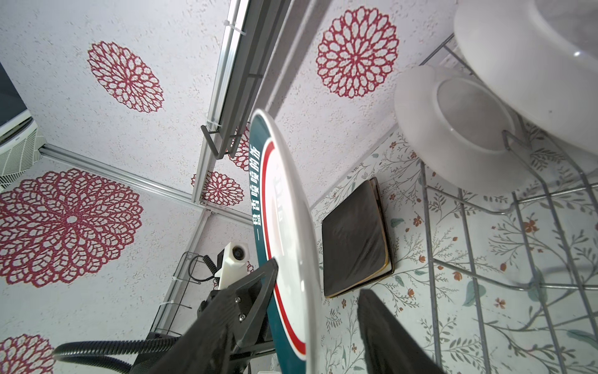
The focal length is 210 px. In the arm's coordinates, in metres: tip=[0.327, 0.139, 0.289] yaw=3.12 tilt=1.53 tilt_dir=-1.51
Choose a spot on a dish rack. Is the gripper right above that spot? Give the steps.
Dish rack: at (536, 281)
Where the gripper would land: (314, 307)
Gap right in the picture ≈ 0.024 m
Gap up in the picture ≈ 0.067 m
Picture right, in the arm's axes = (cos(yaw), sin(yaw)) = (cos(3.12), sin(3.12)) = (-1.000, 0.022)
Picture up, in the arm's axes = (-sin(yaw), cos(yaw)) = (-0.022, -1.000)
Move = gap right × picture right + gap up × picture up = 0.024 × (-1.000, 0.022) + 0.067 × (-0.022, -1.000) = (-0.025, -0.066) m
Goal = tip + move = (0.327, 0.139) + (-0.025, -0.066) = (0.302, 0.073) m
Distance to move = √((-0.025)² + (-0.066)²) = 0.071 m
Lined up (within 0.02 m)? 0.071 ≥ 0.02, so no
